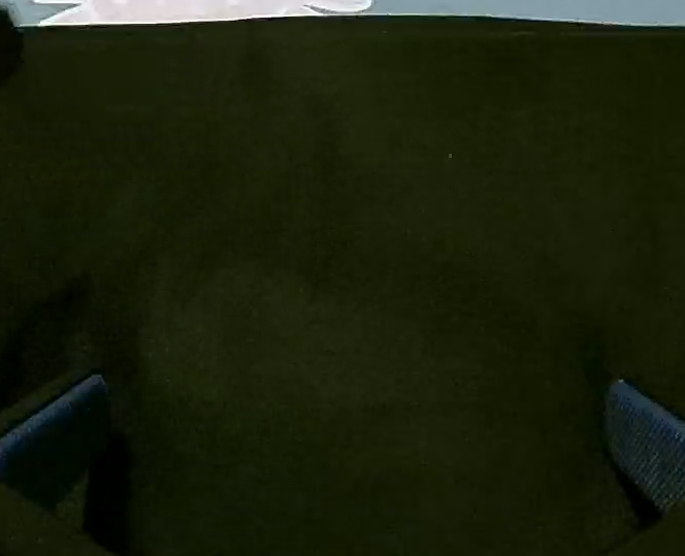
Input: Looking at this photo, what's the depth of the point at (322, 32) in inches? Return JSON.
Output: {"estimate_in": 9}
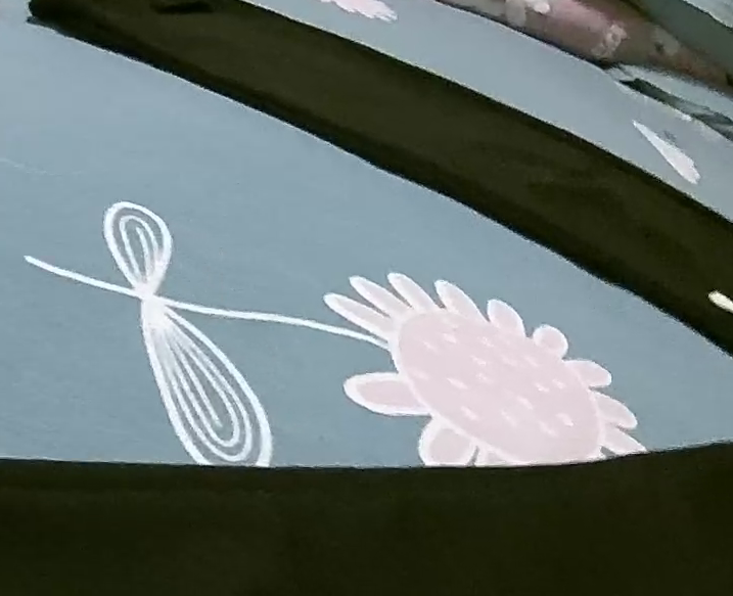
Input: Looking at this photo, what's the depth of the point at (542, 165) in inches? Return JSON.
Output: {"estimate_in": 21}
